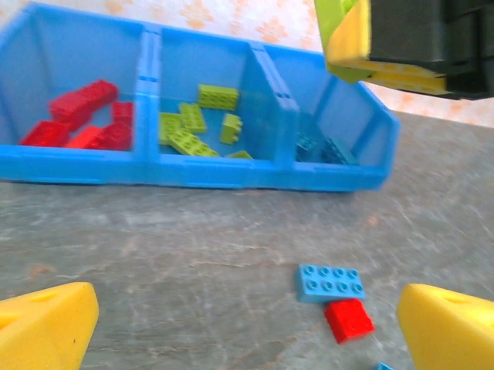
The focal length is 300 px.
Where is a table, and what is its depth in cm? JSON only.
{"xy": [154, 254], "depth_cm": 29.8}
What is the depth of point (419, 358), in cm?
8.4
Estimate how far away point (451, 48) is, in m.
0.143
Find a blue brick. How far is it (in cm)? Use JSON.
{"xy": [330, 282], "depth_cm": 29.4}
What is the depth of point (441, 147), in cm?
61.3
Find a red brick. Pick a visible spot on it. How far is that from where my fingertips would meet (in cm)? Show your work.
Where the fingertips would meet: pixel (247, 298), depth ≈ 9.4 cm
Red brick: pixel (349, 320), depth ≈ 27.3 cm
Ahead = object depth − fingertip depth = 27.3 − 9.4 = 17.9 cm
Right of the fingertips ≈ 9.5 cm
Down from the fingertips ≈ 8.7 cm
Total distance = √(ahead² + right² + down²) = √(17.9² + 9.5² + 8.7²) = 22.1 cm
